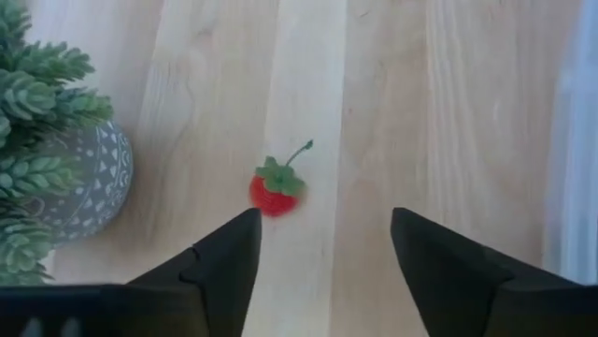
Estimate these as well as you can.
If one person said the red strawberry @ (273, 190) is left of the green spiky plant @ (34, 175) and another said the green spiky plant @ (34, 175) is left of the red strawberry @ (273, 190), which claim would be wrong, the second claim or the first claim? the first claim
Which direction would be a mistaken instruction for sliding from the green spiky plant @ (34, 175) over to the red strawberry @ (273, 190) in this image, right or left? left
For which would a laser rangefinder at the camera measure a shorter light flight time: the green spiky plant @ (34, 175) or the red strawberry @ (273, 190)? the green spiky plant
